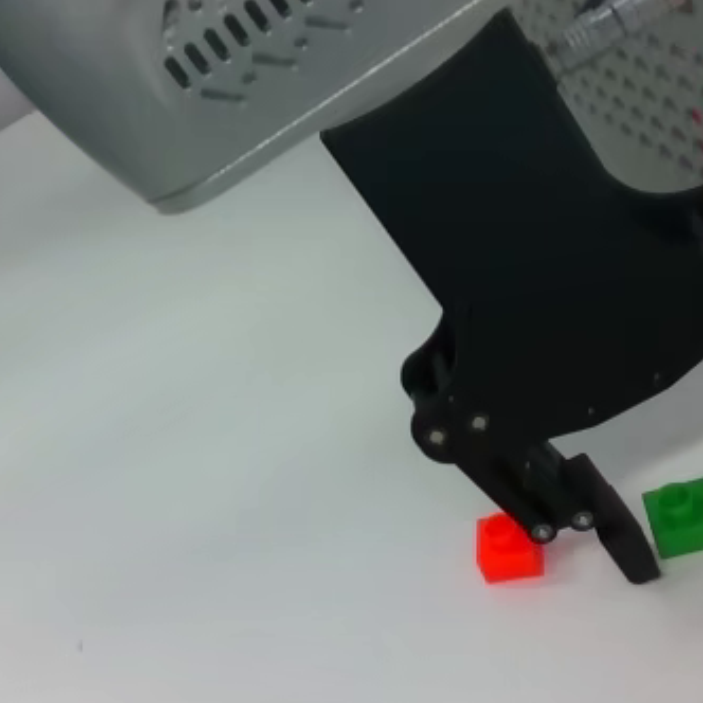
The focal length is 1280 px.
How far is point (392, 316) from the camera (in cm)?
44.6
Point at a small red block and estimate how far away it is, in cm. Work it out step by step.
Position in the image: (507, 553)
Endpoints: (477, 547), (541, 547)
Apparent span = 541 - 477 = 64 px
Physical span: about 1.6 cm
Depth = focal length * physical span / apparent span = 1280 * 1.6 / 64 = 32.0 cm
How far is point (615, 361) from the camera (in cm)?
26.4
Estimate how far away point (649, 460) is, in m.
0.349
